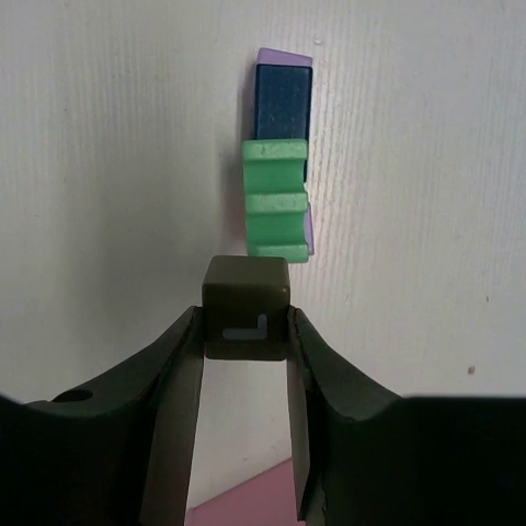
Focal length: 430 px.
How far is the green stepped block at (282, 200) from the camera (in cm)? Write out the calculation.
True size ≈ 2.9 cm
Edge pixels: (245, 201), (307, 200)
Size in pixels = √((307 − 245)² + (201 − 200)²) = 62 px
Distance = focal length × true size / size in pixels = 430 × 2.9 / 62 = 20.1 cm
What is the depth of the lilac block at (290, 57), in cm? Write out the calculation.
True size ≈ 2.9 cm
Edge pixels: (257, 55), (311, 59)
Size in pixels = √((311 − 257)² + (59 − 55)²) = 54 px
Distance = focal length × true size / size in pixels = 430 × 2.9 / 54 = 23.1 cm
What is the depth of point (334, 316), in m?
0.299
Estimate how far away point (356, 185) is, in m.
0.280
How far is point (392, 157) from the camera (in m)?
0.277
